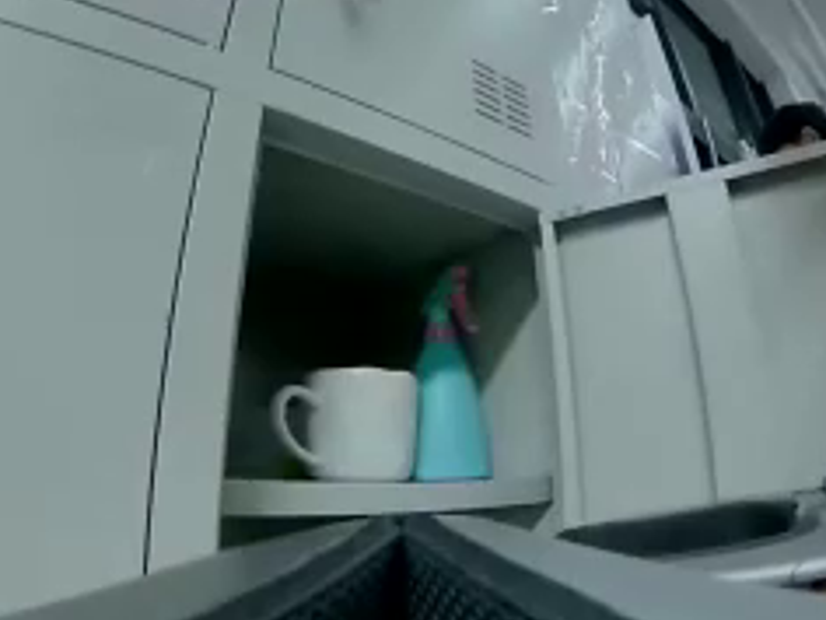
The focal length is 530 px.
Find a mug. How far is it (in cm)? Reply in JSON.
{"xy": [362, 408], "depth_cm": 40.7}
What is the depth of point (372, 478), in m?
0.397
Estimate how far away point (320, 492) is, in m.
0.306
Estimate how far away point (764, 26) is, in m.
4.486
